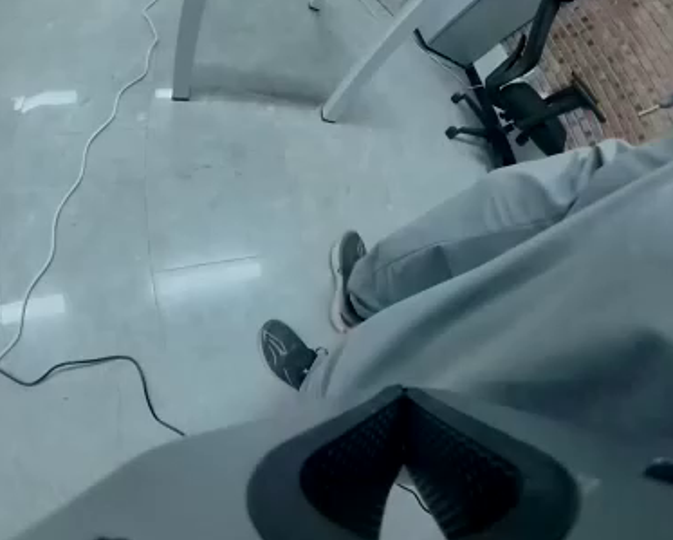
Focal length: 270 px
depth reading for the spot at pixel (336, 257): 89.2 cm
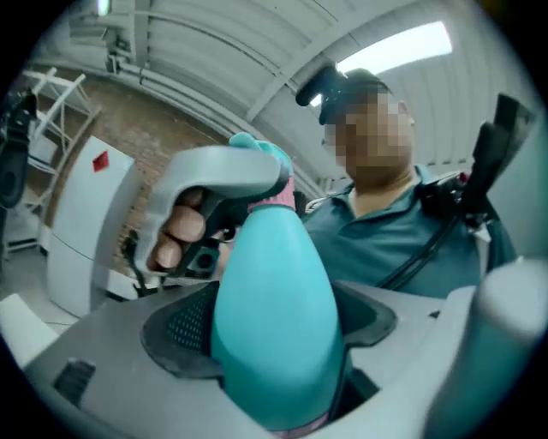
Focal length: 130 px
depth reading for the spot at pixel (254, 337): 6.0 cm
